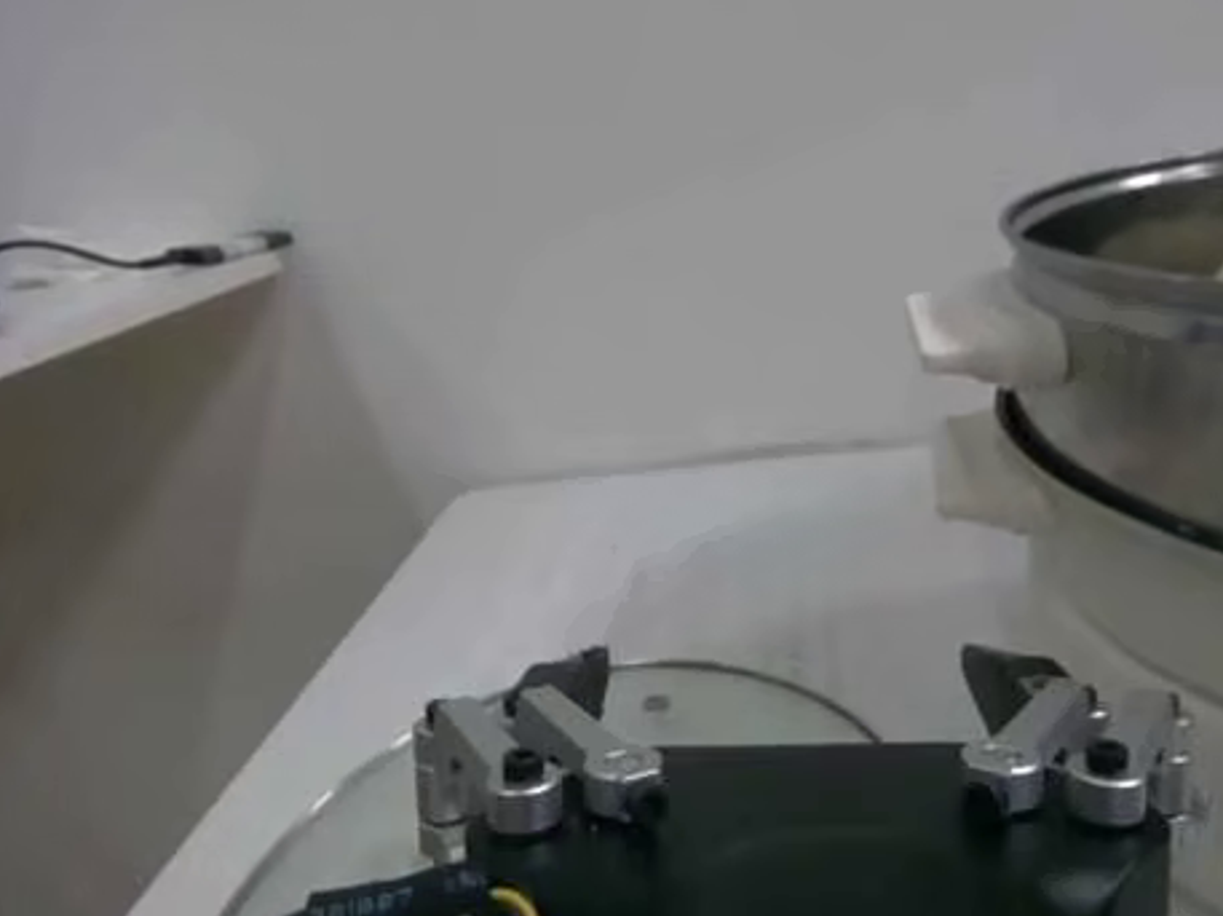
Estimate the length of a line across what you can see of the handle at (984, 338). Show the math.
True span ≈ 4.3 cm
Opposite edges: (917, 355), (1053, 321)
Span in pixels = √((1053 − 917)² + (355 − 321)²) = 140 px
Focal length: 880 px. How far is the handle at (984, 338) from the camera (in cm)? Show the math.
Distance = focal length × true span ÷ span in pixels = 880 × 4.3 ÷ 140 = 27.0 cm
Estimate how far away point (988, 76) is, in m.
0.585
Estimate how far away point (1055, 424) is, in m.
0.288
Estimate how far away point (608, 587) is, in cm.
55.0
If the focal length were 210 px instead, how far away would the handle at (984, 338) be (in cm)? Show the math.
Distance = focal length × true span ÷ span in pixels = 210 × 4.3 ÷ 140 = 6.5 cm
